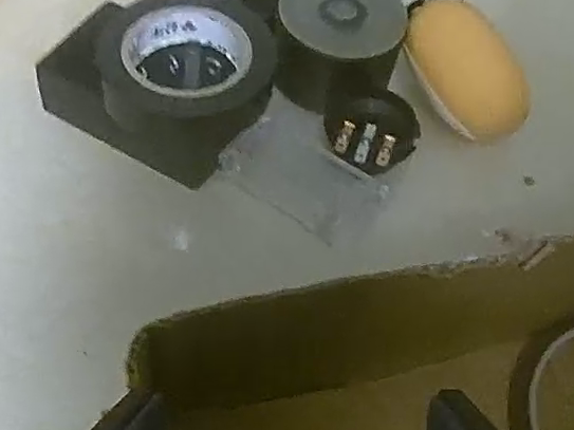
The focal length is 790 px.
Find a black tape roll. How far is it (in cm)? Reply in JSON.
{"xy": [189, 58], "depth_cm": 30.7}
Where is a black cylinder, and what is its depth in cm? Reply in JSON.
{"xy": [343, 37], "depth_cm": 32.7}
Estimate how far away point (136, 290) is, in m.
0.293
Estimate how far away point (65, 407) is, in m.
0.263
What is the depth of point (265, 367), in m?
0.239
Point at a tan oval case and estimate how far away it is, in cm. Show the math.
Pixel: (466, 74)
Edge pixels: (428, 2), (506, 137)
Apparent span = √((506 - 428)² + (137 - 2)²) = 156 px
Physical span ≈ 6.9 cm
Distance = focal length · physical span / apparent span = 790 · 6.9 / 156 = 34.9 cm
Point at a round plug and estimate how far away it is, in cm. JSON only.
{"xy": [371, 143], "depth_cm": 32.2}
